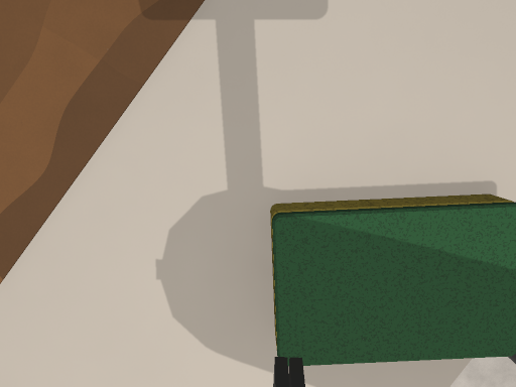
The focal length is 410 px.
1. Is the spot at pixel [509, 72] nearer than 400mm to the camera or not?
yes
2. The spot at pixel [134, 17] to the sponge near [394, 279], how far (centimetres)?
~15.6cm
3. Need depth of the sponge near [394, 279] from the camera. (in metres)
Close to 0.172m.
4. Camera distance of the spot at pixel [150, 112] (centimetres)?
I'd say 18.5cm.
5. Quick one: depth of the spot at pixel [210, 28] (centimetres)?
That's 17.9cm.
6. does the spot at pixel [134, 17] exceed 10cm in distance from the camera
yes
